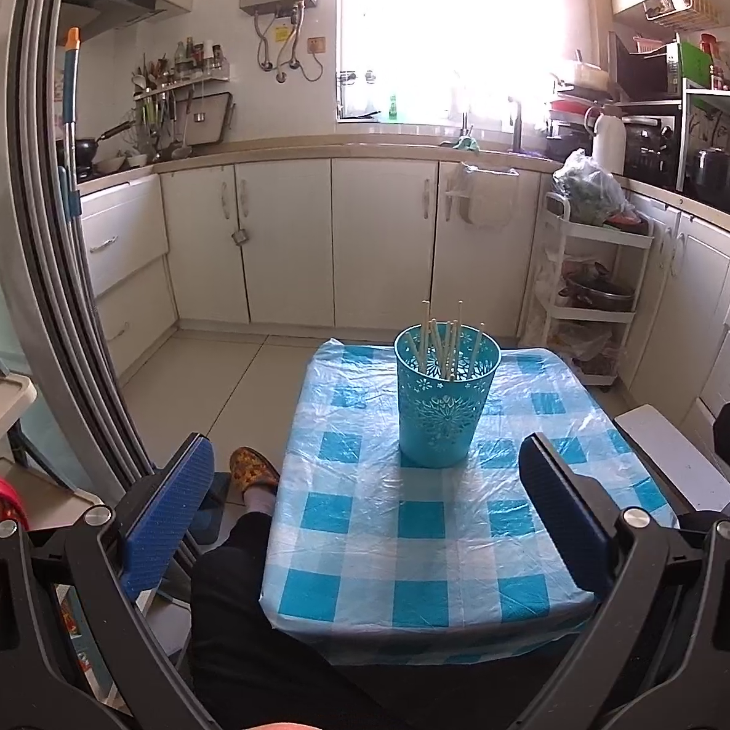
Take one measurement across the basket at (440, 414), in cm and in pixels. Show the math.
Real span ≈ 10.3 cm
Edges: (398, 392), (483, 405)
Span in pixels = sqrt((483 - 398)^2 + (405 - 392)^2) = 86 px
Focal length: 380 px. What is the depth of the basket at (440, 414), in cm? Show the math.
Depth = focal length * real span / span in pixels = 380 * 10.3 / 86 = 45.5 cm
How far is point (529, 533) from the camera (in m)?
0.367
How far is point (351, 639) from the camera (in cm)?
27.6
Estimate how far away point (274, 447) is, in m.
1.067
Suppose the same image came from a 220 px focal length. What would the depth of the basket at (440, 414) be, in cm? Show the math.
Depth = focal length * real span / span in pixels = 220 * 10.3 / 86 = 26.3 cm
